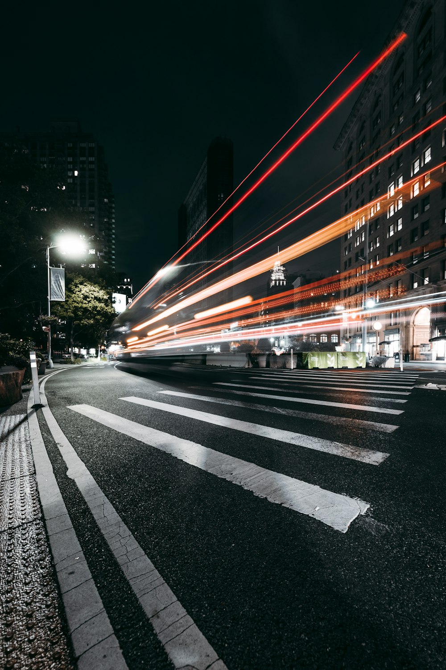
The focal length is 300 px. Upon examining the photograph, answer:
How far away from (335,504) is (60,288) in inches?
933

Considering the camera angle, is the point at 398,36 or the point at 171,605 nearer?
the point at 171,605

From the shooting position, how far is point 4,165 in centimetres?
2245

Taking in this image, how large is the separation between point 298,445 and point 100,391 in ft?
24.7

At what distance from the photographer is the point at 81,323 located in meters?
36.2

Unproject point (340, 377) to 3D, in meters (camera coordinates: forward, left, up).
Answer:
(14.69, -5.86, -2.09)

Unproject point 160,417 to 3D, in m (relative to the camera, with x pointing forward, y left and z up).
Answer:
(5.82, 1.22, -1.63)

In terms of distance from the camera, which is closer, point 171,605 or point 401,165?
point 171,605

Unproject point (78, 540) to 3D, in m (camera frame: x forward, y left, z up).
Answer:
(2.10, 1.02, -1.45)

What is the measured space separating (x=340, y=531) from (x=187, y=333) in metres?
34.2

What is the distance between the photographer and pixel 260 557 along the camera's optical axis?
1906mm

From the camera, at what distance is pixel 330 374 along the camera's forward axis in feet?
52.4

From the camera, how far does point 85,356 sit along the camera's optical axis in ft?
225

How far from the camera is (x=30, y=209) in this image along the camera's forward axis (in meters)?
24.4

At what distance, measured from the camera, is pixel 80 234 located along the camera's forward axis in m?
27.9

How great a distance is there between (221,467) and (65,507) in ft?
5.10

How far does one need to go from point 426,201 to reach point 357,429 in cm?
4420

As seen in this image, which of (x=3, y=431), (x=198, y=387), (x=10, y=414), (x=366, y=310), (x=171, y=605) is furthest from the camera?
(x=366, y=310)

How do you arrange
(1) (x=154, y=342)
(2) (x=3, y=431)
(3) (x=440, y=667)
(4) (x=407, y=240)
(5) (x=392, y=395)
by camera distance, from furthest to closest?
(4) (x=407, y=240) > (1) (x=154, y=342) > (5) (x=392, y=395) > (2) (x=3, y=431) > (3) (x=440, y=667)

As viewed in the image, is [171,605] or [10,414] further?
[10,414]

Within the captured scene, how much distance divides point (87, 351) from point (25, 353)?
67.7 metres

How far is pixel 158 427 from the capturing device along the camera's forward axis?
5113mm

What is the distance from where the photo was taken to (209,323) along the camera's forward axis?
131 feet
